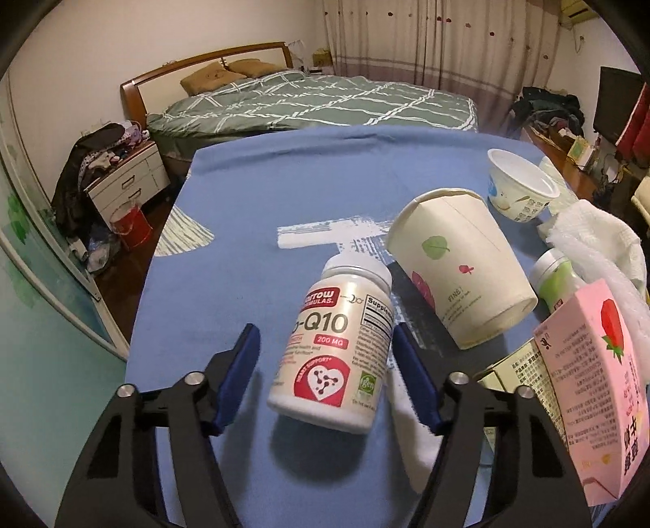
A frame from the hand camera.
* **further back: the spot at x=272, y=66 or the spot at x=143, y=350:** the spot at x=272, y=66
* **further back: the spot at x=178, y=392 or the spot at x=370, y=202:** the spot at x=370, y=202
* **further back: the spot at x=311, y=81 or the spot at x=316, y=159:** the spot at x=311, y=81
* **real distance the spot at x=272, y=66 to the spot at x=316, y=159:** 244.3cm
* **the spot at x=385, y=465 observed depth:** 9.3cm
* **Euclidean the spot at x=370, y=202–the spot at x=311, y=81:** 210.1cm
